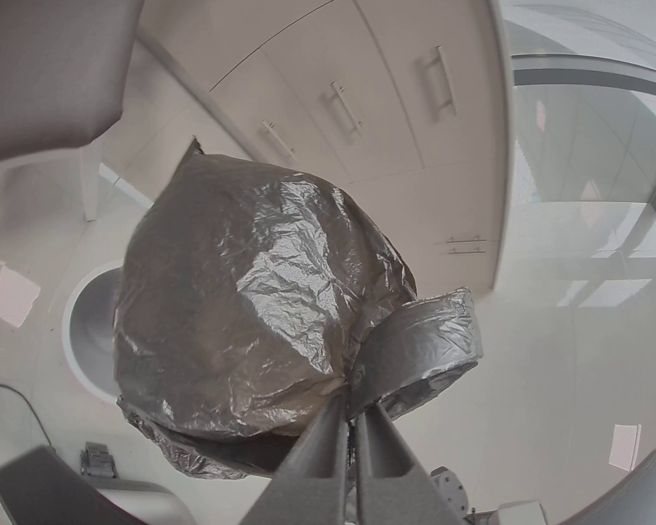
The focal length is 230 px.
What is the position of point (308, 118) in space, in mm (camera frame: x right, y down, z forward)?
(-55, -369, 529)

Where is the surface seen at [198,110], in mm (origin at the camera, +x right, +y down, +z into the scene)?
(-418, -485, 593)

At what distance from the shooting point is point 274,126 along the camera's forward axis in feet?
1.89

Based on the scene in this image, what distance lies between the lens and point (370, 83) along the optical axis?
407 mm

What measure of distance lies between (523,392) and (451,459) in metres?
0.43

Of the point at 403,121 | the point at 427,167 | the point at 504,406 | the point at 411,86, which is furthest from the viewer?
the point at 504,406

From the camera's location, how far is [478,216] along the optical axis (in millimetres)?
631

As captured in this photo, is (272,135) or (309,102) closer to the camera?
(309,102)

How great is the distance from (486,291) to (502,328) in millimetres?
210

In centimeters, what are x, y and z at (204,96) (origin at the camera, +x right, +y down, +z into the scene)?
(-39.7, -52.5, 57.6)

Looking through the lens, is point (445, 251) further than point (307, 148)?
Yes

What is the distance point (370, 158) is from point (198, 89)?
58.4cm

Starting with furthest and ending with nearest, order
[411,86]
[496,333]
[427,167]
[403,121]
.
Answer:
[496,333]
[427,167]
[403,121]
[411,86]

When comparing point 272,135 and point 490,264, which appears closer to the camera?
point 272,135

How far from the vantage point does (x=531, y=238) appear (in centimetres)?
96.7

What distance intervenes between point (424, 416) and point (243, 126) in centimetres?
132.3

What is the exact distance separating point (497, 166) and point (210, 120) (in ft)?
2.83

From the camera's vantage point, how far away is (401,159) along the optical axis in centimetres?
55.9

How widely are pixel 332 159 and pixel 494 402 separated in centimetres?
114.2

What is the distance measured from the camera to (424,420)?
2.723 feet

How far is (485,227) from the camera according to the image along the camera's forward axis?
657 millimetres

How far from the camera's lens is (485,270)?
2.844 ft

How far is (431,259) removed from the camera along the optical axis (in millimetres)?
934
